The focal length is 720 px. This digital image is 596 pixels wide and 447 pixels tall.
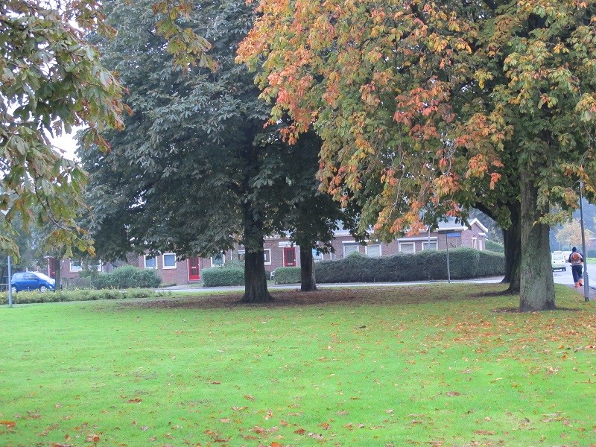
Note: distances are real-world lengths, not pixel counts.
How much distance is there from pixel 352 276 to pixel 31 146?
44.7 m

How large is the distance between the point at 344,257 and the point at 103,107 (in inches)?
1847

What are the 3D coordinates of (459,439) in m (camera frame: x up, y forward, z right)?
(-2.19, 7.30, 1.63)

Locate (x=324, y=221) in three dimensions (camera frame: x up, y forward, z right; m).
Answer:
(0.07, 26.25, 0.96)

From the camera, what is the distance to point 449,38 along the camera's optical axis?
15.6 meters

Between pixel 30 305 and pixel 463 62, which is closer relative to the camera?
pixel 463 62

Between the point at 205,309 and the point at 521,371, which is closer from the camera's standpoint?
the point at 521,371

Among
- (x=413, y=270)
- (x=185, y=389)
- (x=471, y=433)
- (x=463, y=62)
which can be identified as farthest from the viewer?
(x=413, y=270)

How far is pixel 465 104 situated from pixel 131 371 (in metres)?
9.70

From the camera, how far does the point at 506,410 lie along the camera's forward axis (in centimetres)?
833

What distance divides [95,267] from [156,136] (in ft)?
111

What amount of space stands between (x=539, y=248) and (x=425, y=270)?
103 feet

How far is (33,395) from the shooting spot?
32.1ft

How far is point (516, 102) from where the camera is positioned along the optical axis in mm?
15062

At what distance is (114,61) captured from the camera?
81.8 feet

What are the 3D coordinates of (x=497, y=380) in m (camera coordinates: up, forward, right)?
(-2.14, 9.82, 2.72)

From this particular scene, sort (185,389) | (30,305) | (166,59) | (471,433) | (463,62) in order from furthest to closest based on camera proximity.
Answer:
1. (30,305)
2. (166,59)
3. (463,62)
4. (185,389)
5. (471,433)

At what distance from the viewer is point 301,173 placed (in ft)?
79.8

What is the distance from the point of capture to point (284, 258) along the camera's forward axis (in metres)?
61.2

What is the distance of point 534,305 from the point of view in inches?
706

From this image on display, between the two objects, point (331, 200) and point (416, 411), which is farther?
point (331, 200)

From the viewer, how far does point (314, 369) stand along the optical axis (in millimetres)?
11188

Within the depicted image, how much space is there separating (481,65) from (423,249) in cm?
4204
